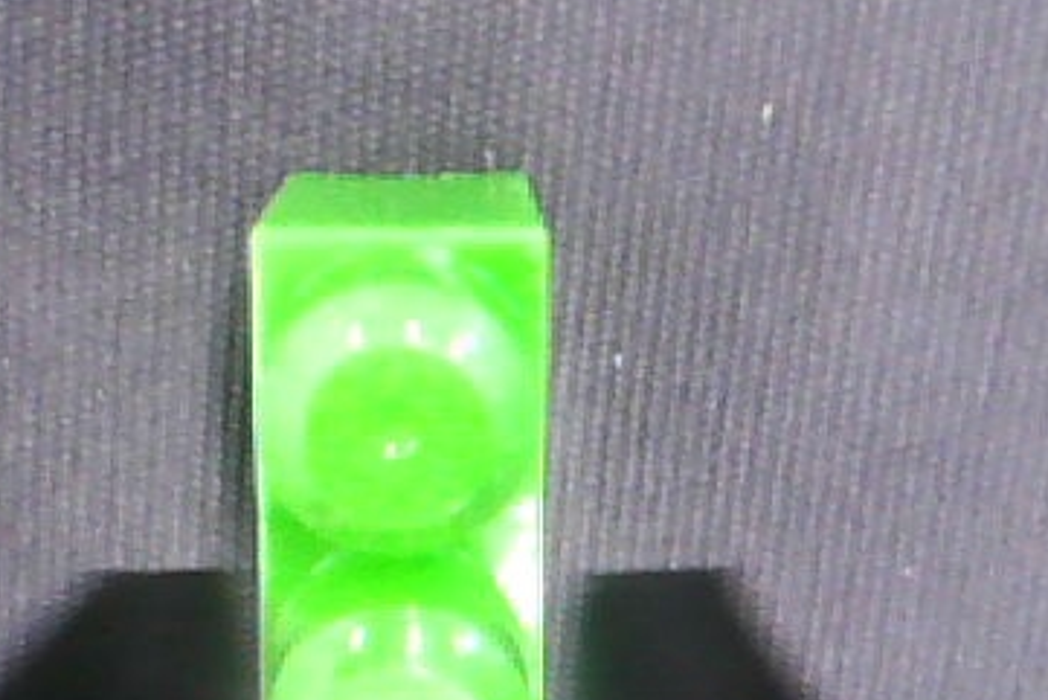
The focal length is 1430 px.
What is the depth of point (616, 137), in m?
0.18
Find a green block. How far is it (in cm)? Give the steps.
Pixel: (399, 289)
Opposite edges: (259, 518), (541, 518)
Size in pixels = 541 - 259 = 282 px
True size ≈ 2.9 cm
Depth = focal length * true size / size in pixels = 1430 * 2.9 / 282 = 14.7 cm
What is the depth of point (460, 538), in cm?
15.1
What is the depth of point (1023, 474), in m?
0.19
